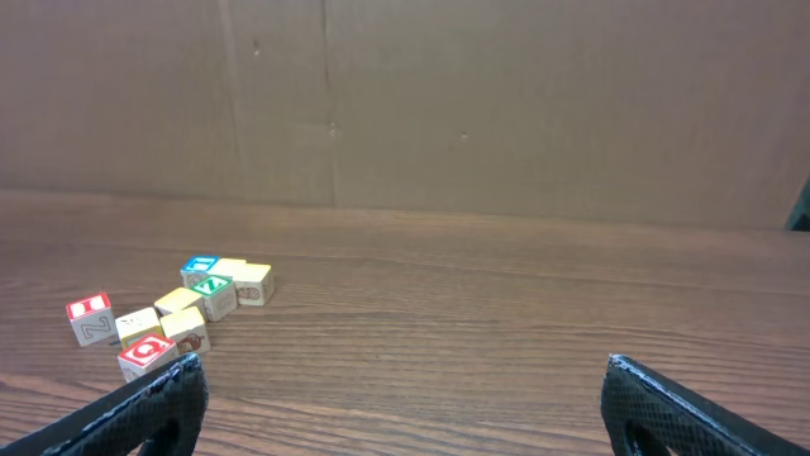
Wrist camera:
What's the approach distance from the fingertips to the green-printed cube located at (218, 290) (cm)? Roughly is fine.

The remaining forward travel before the fingers are even with the green-printed cube located at (218, 290) is 26 cm.

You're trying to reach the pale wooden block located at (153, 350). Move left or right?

Aligning the TCP with the pale wooden block located at (153, 350) requires a shift to the left.

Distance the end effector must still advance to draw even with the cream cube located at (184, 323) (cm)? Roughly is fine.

In the pointing direction, the distance still to close between the jaws and the cream cube located at (184, 323) is 21 cm.

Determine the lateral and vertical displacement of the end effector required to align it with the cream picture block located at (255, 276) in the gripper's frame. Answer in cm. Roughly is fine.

To center the cream picture block located at (255, 276) on the tool axis, the gripper moves 15 cm to the left and 15 cm down.

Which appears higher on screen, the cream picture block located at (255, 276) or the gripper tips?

The cream picture block located at (255, 276) is higher in the camera image.

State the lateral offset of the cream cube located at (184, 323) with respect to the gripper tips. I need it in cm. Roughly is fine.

The lateral move that lines the hand up with the cream cube located at (184, 323) is 19 cm to the left.

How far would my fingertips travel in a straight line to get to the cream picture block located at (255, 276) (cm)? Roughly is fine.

Right now, the cream picture block located at (255, 276) is 35 cm from the gripper tips.

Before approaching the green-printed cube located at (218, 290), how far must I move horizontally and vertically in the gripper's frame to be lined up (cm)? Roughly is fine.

The in-plane displacement from the gripper axis to the green-printed cube located at (218, 290) amounts to 18 cm to the left and 15 cm down.

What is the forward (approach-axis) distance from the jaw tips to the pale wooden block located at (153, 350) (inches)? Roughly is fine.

Only counting the approach direction, the pale wooden block located at (153, 350) is forward of the fingertip plane by 7 in.

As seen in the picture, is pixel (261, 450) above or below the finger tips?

Pixel (261, 450) appears below the finger tips in the picture.

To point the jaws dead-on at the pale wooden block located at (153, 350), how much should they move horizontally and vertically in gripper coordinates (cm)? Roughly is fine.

To line the gripper up with the pale wooden block located at (153, 350) in its own frame, it should move 19 cm to the left and 15 cm down.

